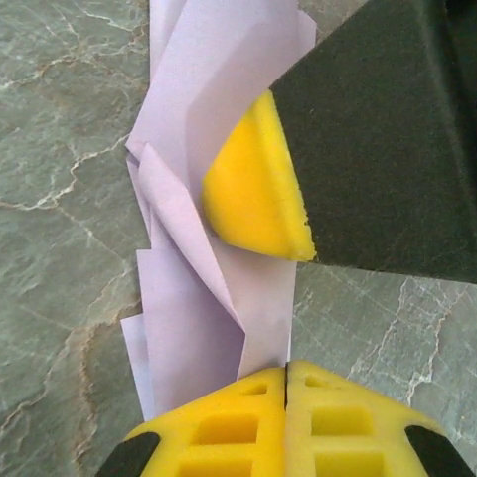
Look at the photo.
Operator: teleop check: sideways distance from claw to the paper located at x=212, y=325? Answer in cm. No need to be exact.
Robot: Approximately 2 cm to the left.
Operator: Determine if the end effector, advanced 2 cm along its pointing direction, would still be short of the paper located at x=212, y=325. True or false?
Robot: False.
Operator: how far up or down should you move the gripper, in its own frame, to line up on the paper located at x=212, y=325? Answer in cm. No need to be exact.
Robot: It's 1 cm up.
